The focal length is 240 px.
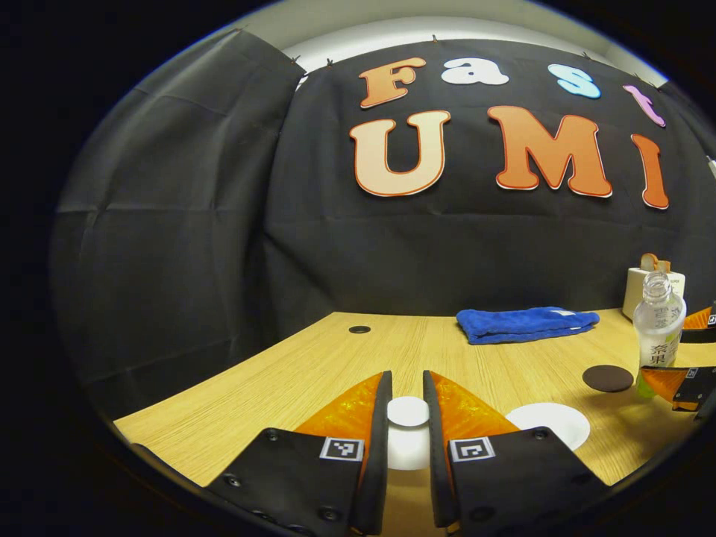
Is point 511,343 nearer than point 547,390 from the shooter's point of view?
No

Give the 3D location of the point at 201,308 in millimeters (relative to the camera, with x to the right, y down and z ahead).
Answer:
(-432, 116, 540)

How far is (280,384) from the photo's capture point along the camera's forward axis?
1.103 feet

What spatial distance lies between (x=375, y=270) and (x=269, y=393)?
0.524 m

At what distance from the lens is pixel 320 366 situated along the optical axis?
0.412 metres

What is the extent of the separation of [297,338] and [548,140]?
92.7 cm

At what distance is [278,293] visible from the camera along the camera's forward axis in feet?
2.783

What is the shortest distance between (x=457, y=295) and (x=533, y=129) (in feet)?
2.076

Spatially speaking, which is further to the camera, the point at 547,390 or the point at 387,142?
the point at 387,142

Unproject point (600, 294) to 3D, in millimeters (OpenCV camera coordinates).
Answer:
(707, 86, 425)

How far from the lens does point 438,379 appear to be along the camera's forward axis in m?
0.126

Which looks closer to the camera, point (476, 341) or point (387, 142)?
point (476, 341)

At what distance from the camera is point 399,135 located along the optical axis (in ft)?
2.146

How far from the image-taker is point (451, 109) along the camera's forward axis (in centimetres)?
55.7

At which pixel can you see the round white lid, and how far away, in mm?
(408, 411), 98 mm

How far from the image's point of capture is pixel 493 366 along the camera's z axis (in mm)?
355

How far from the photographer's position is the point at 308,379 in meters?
0.362

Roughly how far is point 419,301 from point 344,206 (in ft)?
1.366
